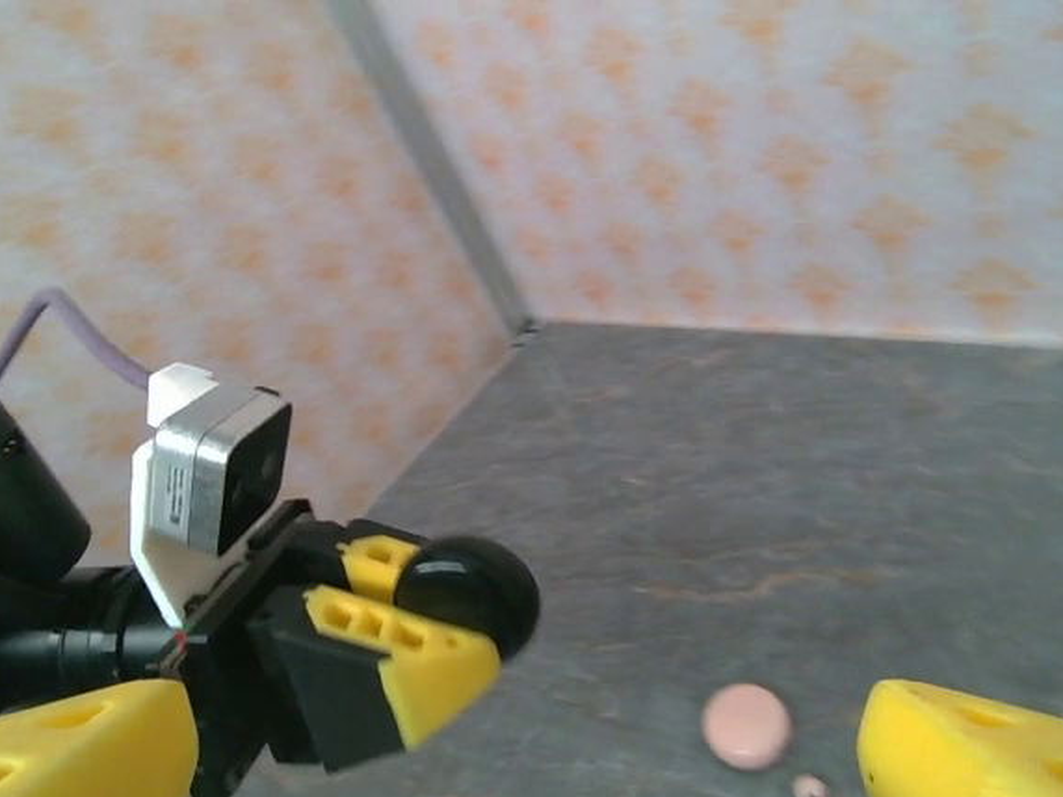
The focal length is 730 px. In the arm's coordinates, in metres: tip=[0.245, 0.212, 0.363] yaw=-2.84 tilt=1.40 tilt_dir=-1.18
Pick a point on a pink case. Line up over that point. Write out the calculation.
Pink case: at (746, 725)
Going straight down, the gripper lands: below the image
Offset right in the image ≈ -0.015 m
Offset up in the image ≈ 0.187 m
Image right, in the arm's axes = (cos(yaw), sin(yaw)) = (cos(-2.84), sin(-2.84)) = (-0.955, -0.297)
Image up, in the arm's axes = (-sin(yaw), cos(yaw)) = (0.297, -0.955)
Move = offset right · image right + offset up · image up = -0.015 · (-0.955, -0.297) + 0.187 · (0.297, -0.955) = (0.070, -0.174) m
Target = tip + move = (0.245, 0.212) + (0.070, -0.174) = (0.315, 0.038) m
Distance to move = √(0.070² + (-0.174)²) = 0.188 m
Lined up to begin with (within 0.02 m)? 0.188 ≥ 0.02, so no
